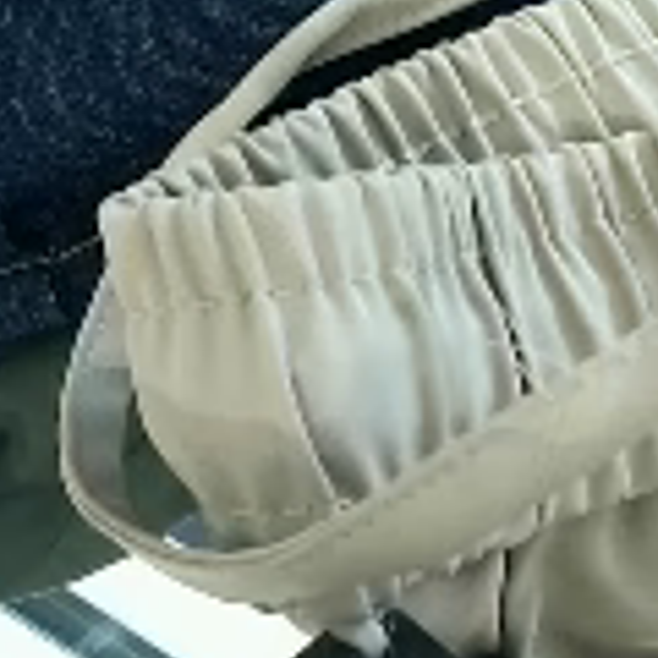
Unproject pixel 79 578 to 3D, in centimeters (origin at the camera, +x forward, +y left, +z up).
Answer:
(25.7, 4.9, -4.9)

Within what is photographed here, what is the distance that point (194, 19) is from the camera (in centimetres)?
20.9

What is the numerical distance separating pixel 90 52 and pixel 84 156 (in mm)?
19

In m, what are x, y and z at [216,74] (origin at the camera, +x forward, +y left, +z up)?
(0.213, 0.018, 0.040)

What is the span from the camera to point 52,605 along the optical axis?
32.5 centimetres

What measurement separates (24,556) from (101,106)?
93 mm

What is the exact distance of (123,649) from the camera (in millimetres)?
323

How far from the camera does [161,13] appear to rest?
20.9cm

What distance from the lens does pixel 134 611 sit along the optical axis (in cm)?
32.1

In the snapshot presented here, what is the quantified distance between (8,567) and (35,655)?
7.8 centimetres

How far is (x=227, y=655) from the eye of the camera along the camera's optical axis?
0.318m

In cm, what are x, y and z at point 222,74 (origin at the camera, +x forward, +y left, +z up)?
(21.3, 1.7, 4.0)

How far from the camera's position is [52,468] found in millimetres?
255

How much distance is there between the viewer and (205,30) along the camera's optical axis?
210 millimetres

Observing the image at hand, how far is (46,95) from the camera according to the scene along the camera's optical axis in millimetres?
218
